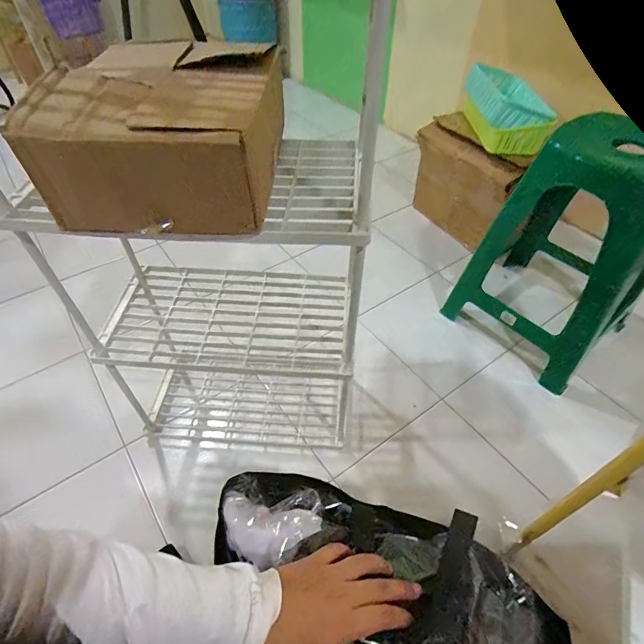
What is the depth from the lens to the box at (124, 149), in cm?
42.6
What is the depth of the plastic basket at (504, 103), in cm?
105.0
